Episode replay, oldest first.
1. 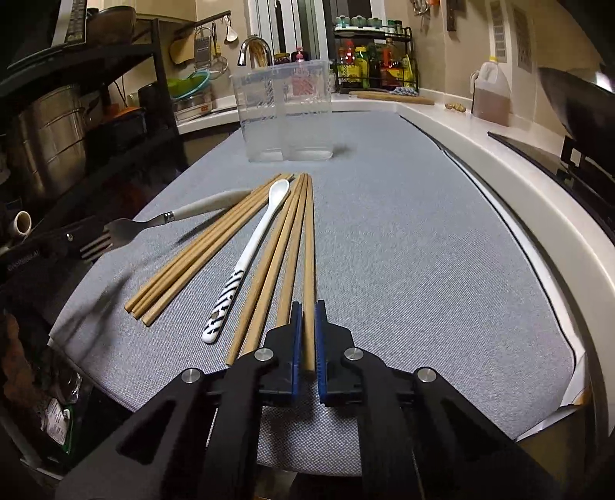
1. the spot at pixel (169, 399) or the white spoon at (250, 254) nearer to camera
spot at pixel (169, 399)
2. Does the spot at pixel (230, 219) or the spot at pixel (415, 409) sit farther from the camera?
spot at pixel (230, 219)
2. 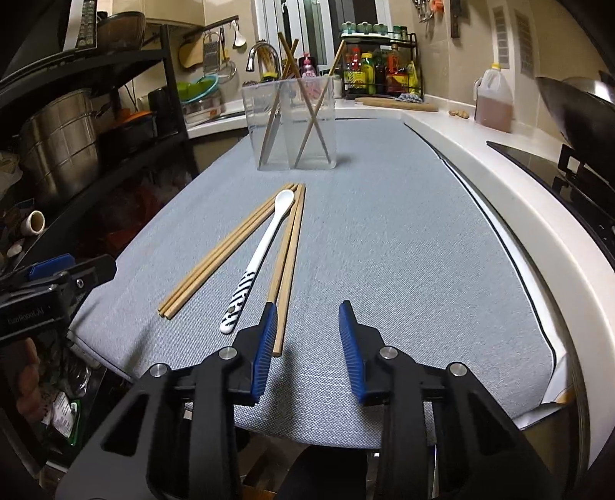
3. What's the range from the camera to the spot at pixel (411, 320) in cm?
14.7
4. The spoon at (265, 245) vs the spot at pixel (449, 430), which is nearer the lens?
spot at pixel (449, 430)
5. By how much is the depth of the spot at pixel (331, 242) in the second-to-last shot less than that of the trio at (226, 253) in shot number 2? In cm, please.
3.0
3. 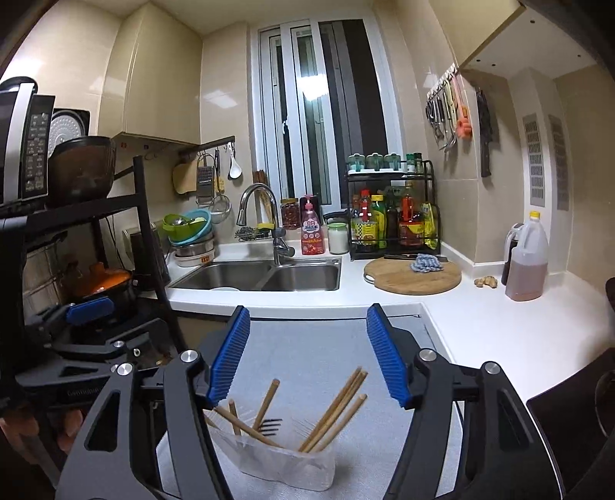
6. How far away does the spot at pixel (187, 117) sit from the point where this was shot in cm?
99.1
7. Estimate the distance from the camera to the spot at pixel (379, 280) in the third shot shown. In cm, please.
70.8
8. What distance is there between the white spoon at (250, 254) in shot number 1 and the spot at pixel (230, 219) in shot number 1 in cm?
6.4
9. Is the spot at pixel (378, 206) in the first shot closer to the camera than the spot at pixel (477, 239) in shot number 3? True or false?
True.
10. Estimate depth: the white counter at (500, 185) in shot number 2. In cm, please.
19.7
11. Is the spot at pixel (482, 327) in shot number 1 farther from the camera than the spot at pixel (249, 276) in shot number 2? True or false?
False.
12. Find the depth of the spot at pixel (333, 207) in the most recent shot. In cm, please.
121.2
